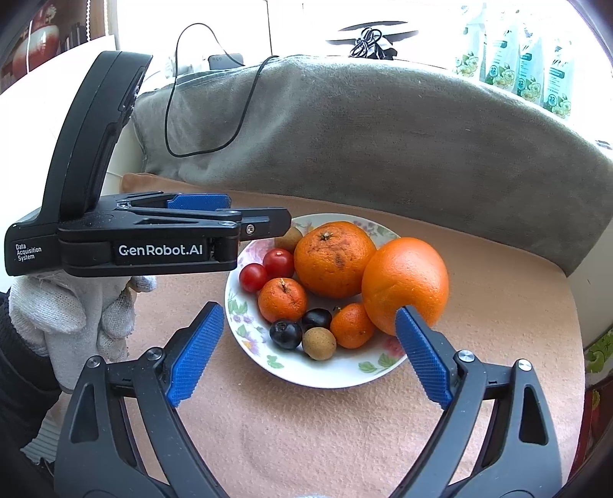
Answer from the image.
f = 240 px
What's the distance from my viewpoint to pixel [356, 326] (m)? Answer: 0.160 metres
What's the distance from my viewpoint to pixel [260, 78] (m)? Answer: 0.222 metres
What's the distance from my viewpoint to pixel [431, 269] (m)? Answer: 0.132 metres
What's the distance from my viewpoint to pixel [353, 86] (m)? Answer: 0.186 metres
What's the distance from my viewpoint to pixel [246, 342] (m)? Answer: 0.160 metres
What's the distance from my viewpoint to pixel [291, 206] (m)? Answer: 0.307 metres
